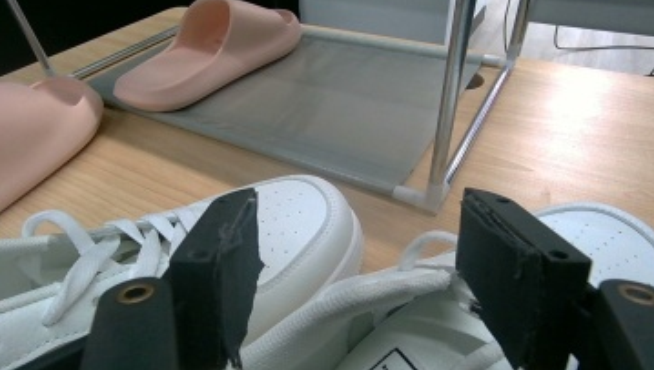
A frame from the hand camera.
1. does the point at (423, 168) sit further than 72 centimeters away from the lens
Nope.
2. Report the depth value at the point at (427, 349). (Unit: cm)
14.8 centimeters.
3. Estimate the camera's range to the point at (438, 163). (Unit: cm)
26.3 centimeters.
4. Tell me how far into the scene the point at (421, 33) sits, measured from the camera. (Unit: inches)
68.1 inches.
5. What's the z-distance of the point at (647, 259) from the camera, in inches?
7.1 inches.
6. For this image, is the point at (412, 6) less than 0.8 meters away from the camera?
Nope.
